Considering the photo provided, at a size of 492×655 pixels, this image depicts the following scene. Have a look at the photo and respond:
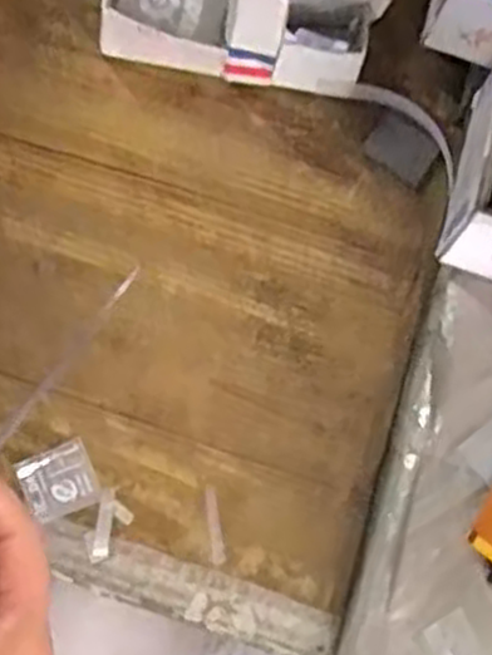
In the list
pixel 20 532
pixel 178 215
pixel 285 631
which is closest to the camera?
pixel 20 532

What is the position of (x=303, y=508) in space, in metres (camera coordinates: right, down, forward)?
(0.037, 0.117, 0.626)

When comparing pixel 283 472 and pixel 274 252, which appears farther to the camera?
pixel 274 252

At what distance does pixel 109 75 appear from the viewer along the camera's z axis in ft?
2.42

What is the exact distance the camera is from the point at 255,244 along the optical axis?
0.69m

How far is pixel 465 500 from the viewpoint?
61.1 cm

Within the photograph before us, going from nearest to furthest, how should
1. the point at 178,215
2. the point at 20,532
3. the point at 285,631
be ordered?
1. the point at 20,532
2. the point at 285,631
3. the point at 178,215

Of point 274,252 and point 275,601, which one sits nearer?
point 275,601

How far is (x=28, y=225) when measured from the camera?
68.7 centimetres

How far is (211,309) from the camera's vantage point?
0.67 metres

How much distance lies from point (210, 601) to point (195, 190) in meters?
0.29

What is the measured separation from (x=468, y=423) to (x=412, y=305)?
10.4 centimetres

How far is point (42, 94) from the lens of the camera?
2.386 feet

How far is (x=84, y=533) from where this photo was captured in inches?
23.86

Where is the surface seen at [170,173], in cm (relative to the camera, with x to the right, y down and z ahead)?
(-5.7, -11.5, 70.6)

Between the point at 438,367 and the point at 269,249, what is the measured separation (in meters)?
0.15

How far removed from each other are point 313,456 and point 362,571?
3.11 inches

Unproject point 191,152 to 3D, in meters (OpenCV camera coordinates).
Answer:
(-0.041, -0.133, 0.712)

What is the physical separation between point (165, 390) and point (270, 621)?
16.2cm

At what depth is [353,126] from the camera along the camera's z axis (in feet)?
2.46

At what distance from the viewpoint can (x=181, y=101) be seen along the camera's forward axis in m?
0.73

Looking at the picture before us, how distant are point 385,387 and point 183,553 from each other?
0.589 feet

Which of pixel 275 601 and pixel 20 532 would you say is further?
pixel 275 601
